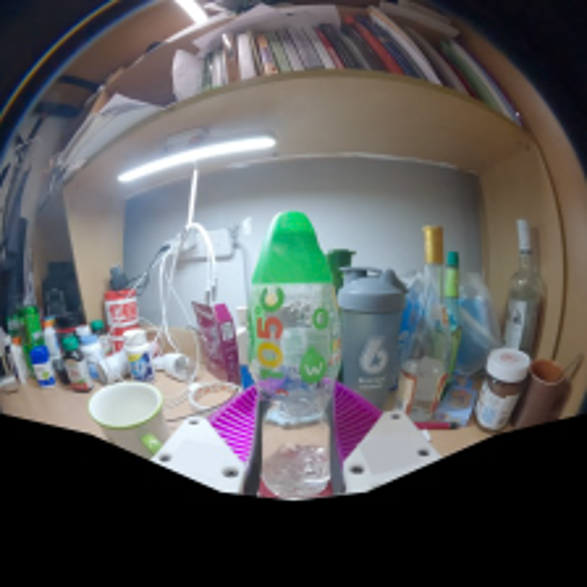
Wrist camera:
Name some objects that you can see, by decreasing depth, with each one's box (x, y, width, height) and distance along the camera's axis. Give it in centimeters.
- purple box: [191, 301, 50, 84]; 38.6 cm
- white LED light: [118, 136, 157, 47]; 27.6 cm
- gray shaker bottle: [338, 267, 68, 142]; 25.8 cm
- clear glass bottle: [398, 225, 55, 197]; 25.3 cm
- white mug: [89, 380, 81, 79]; 19.9 cm

